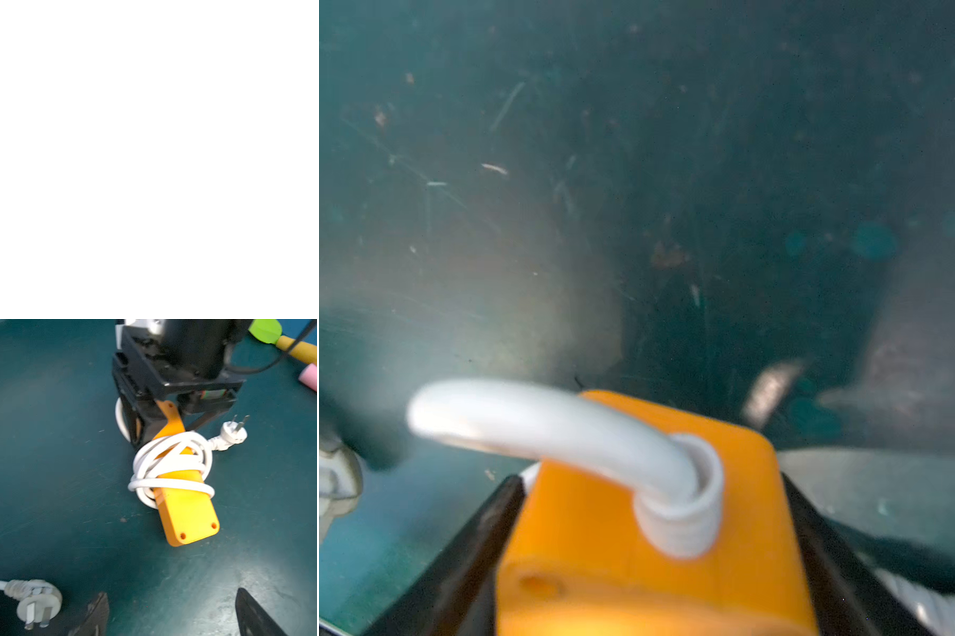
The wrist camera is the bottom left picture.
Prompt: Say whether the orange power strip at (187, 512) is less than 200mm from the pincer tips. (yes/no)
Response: Yes.

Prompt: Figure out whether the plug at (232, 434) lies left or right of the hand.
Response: right

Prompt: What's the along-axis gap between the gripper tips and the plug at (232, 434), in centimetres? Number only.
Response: 17.4

